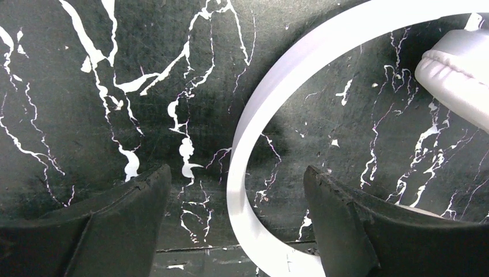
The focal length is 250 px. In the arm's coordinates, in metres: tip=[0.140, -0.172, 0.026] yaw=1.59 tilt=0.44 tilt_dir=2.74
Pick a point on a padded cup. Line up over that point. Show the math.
Padded cup: at (452, 70)
Where the gripper would land: (236, 170)
Error right in the picture ≈ 0.095 m
Error up in the picture ≈ 0.062 m
Picture right, in the arm's axes = (cos(yaw), sin(yaw)) = (cos(1.59), sin(1.59)) = (-0.019, 1.000)
Picture up, in the arm's axes = (-sin(yaw), cos(yaw)) = (-1.000, -0.019)
Move = error right · picture right + error up · picture up = 0.095 · (-0.019, 1.000) + 0.062 · (-1.000, -0.019) = (-0.064, 0.094) m
Goal = tip + move = (0.140, -0.172) + (-0.064, 0.094) = (0.076, -0.078) m
Distance to move = √((-0.064)² + 0.094²) = 0.114 m
Lined up before moving (within 0.02 m)? 0.114 ≥ 0.02, so no
